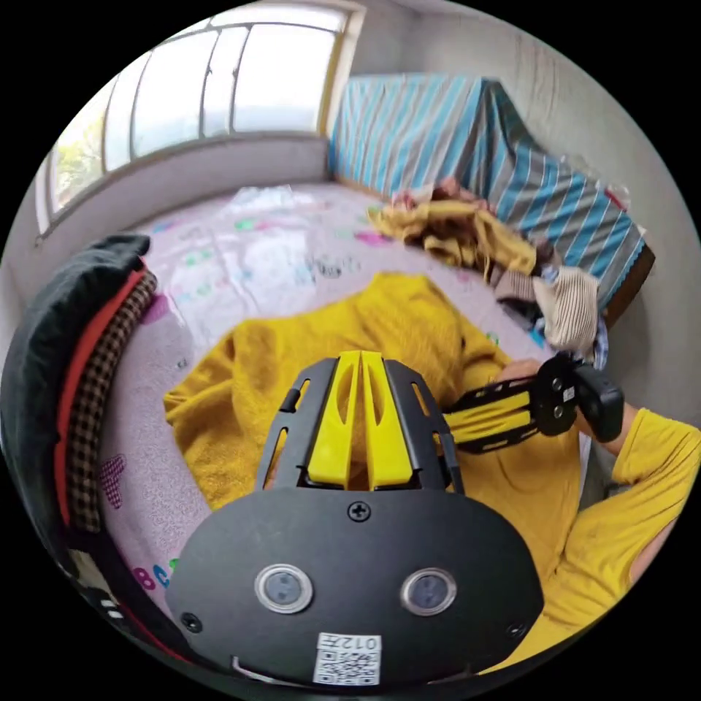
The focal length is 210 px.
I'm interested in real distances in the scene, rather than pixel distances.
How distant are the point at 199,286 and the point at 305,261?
0.934 ft

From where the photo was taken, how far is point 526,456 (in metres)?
0.249

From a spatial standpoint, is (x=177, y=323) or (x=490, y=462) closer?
(x=490, y=462)

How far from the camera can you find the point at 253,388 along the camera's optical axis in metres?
0.218

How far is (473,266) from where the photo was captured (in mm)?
672

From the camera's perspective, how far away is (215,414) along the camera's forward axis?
0.657 ft

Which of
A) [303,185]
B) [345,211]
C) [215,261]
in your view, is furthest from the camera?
[303,185]

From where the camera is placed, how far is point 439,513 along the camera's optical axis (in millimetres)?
45

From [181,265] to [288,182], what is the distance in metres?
1.434

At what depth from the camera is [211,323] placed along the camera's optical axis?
341 millimetres

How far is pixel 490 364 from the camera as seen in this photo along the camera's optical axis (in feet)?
1.173

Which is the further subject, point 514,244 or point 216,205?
point 216,205

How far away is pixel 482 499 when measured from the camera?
205 millimetres

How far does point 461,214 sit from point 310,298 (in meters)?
0.620

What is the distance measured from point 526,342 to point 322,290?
1.876 ft

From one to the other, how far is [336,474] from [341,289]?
0.436 meters

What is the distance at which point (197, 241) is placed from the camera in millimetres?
555

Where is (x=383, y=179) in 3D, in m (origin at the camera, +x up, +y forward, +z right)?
(1.118, 1.009, 0.188)

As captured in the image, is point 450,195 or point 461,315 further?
point 450,195

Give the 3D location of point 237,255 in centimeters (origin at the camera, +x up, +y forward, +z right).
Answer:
(29.3, 50.2, -34.0)

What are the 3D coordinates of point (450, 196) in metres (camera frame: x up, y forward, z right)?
(0.639, 0.615, 0.383)

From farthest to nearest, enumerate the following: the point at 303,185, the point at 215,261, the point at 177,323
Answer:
1. the point at 303,185
2. the point at 215,261
3. the point at 177,323

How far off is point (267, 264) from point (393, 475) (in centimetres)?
56.2
